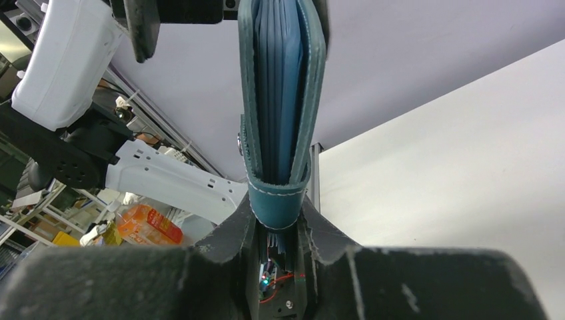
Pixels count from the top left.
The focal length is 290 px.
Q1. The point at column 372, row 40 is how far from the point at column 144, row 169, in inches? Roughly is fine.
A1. 19

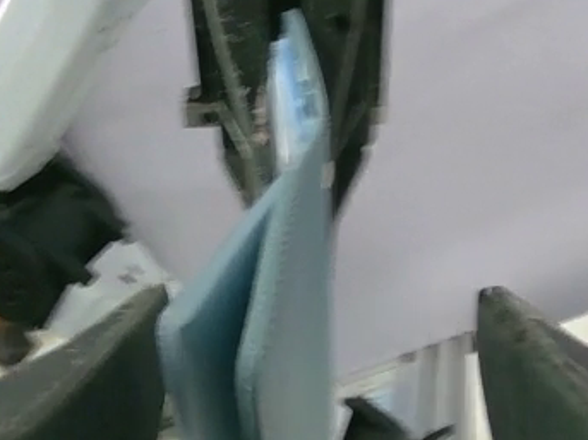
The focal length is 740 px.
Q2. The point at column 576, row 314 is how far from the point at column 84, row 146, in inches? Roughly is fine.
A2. 22

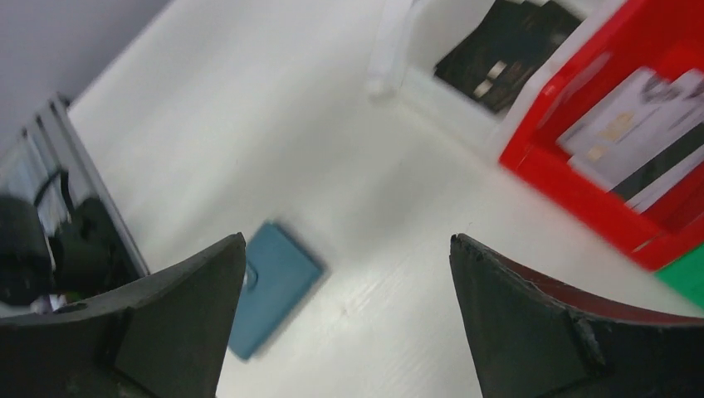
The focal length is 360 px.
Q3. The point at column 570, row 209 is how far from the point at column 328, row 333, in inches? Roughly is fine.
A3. 8

